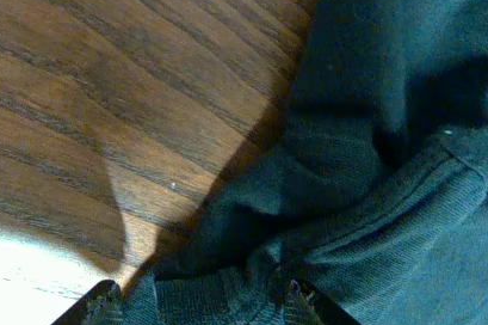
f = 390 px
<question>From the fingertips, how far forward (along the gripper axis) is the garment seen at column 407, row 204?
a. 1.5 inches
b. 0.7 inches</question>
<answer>b. 0.7 inches</answer>
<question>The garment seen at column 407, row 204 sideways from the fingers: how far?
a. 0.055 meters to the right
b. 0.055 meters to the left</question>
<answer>a. 0.055 meters to the right</answer>
